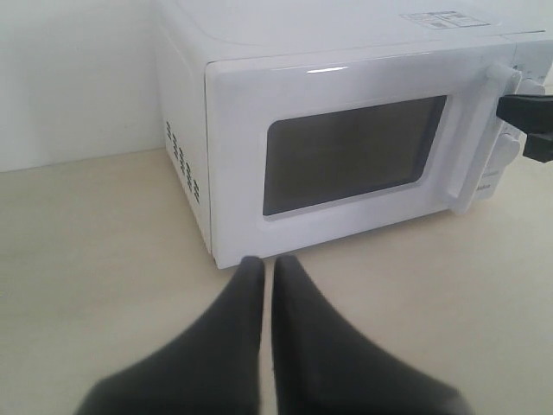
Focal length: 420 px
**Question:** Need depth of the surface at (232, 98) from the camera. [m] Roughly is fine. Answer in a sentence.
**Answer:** Along the camera's viewing axis, the surface at (232, 98) is 0.37 m out.

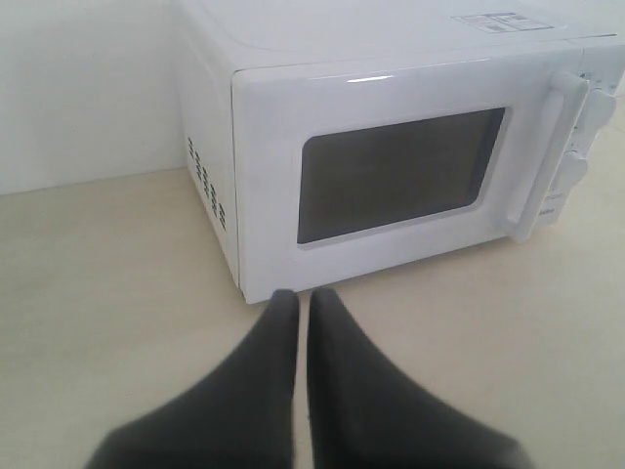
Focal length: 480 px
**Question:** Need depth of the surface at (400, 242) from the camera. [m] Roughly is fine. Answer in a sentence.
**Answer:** Along the camera's viewing axis, the surface at (400, 242) is 0.53 m out.

